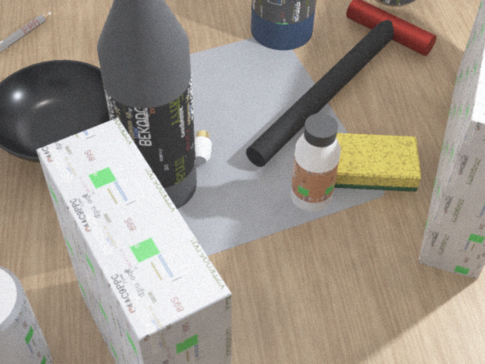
**Question:** Where along the depth axis is the plug @ column 202, row 147, counting from the camera? Tell me briefly.
**Answer:** About 30 inches from the camera.

**Question:** How far away from the viewer does the bottle @ column 316, row 164 sit? Tell me briefly.
**Answer:** Roughly 27 inches.

**Question:** Find the distance between point column 460, row 79 and the camera. Tell me briefly.
**Answer:** 31 inches or so.

**Question:** Out of the bowl @ column 49, row 105 and the box @ column 135, row 253, which one is the farther away? Answer in a sentence.
**Answer:** The bowl is deeper.

**Question:** Where along the depth axis is point column 429, row 310, counting from the camera? Tell me briefly.
**Answer:** Maybe 27 inches.

**Question:** How far does the box @ column 135, row 253 sit from the plug @ column 202, row 147? Tell me briefly.
**Answer:** Estimated: 12 inches.

**Question:** What's the distance to point column 45, row 130 from the camera position? Answer in a sentence.
**Answer:** That's 31 inches.

